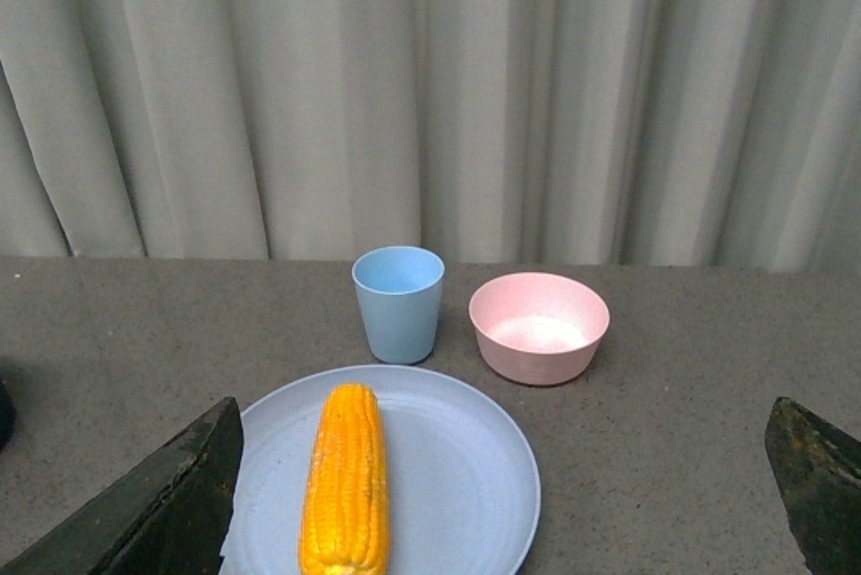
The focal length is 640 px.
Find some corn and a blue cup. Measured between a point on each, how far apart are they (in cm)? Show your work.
Corn: at (344, 487), depth ≈ 37.6 cm
Blue cup: at (399, 301), depth ≈ 50.7 cm
Offset across the image ≈ 10.6 cm
Depth offset = 50.7 − 37.6 = 13.1 cm
Distance = √(offset across the image² + depth offset²) = √(10.6² + 13.1²) = 16.9 cm
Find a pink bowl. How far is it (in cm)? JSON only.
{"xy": [538, 329], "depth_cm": 59.0}
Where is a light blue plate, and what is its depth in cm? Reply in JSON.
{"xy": [471, 511], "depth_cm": 41.5}
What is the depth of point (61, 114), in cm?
61.9
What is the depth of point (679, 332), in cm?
59.4
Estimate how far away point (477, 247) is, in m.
0.711
